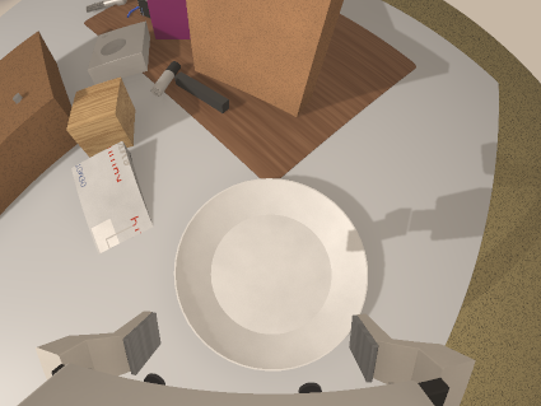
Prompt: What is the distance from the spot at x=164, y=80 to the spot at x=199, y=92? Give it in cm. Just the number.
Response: 4.9

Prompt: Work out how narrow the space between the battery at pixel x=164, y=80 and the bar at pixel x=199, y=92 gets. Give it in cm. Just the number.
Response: 0.6

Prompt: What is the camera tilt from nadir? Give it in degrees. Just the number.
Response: 23

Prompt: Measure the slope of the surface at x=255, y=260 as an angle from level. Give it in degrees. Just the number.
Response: 0

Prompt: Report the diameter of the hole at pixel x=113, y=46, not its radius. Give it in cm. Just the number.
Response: 3.7

